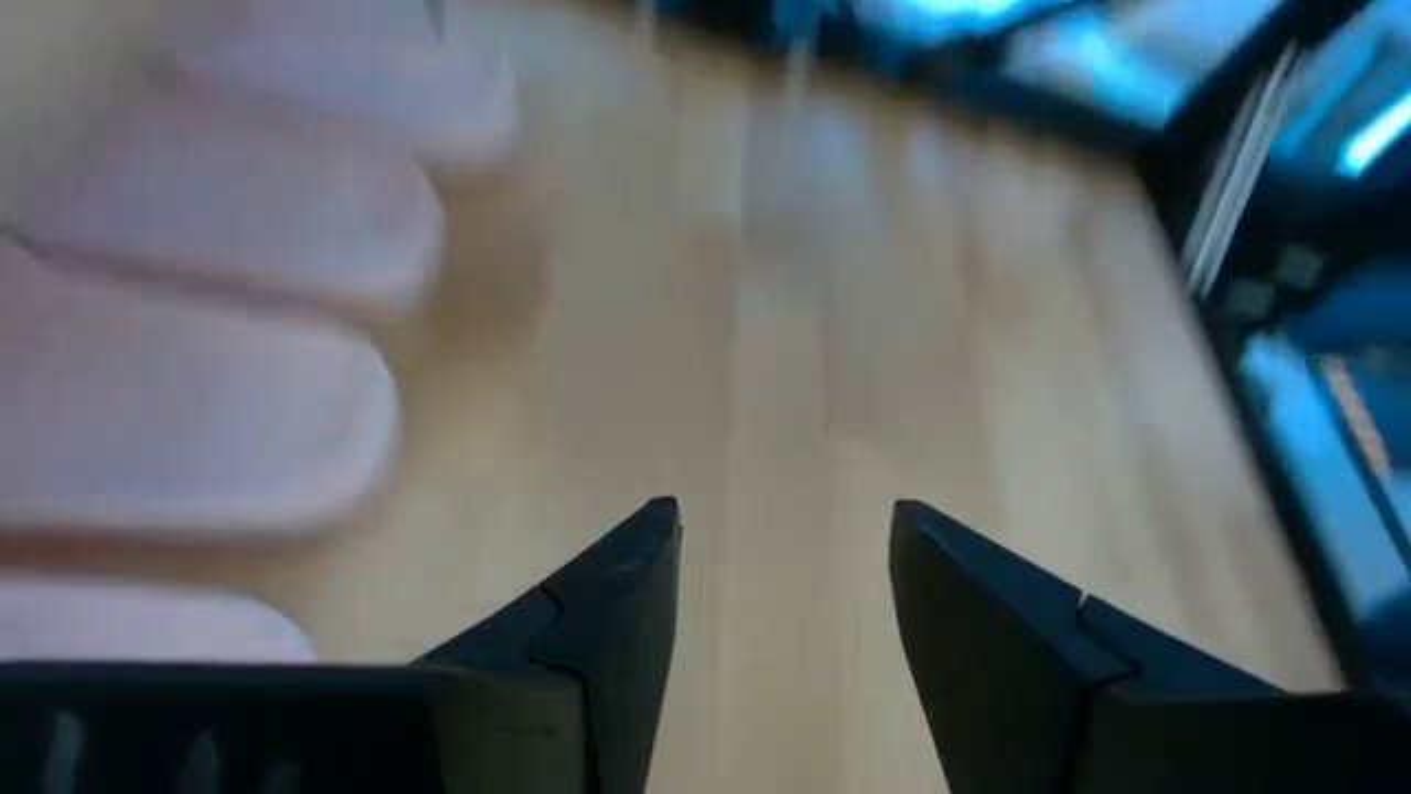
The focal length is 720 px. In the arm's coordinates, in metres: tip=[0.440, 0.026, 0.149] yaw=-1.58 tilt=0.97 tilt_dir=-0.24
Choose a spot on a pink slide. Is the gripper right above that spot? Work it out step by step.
Pink slide: pixel (203, 417)
Spot straight below the gripper: (608, 703)
Gap right in the picture ≈ -0.132 m
Gap up in the picture ≈ 0.071 m
Picture right, in the arm's axes = (cos(yaw), sin(yaw)) = (cos(-1.58), sin(-1.58)) = (-0.009, -1.000)
Picture up, in the arm's axes = (-sin(yaw), cos(yaw)) = (1.000, -0.009)
Move = gap right * picture right + gap up * picture up = -0.132 * (-0.009, -1.000) + 0.071 * (1.000, -0.009) = (0.072, 0.131) m
Target = tip + move = (0.440, 0.026) + (0.072, 0.131) = (0.512, 0.157) m
Length of the move = sqrt(0.072^2 + 0.131^2) = 0.149 m
Lined up (within 0.02 m)? 0.149 >= 0.02, so no
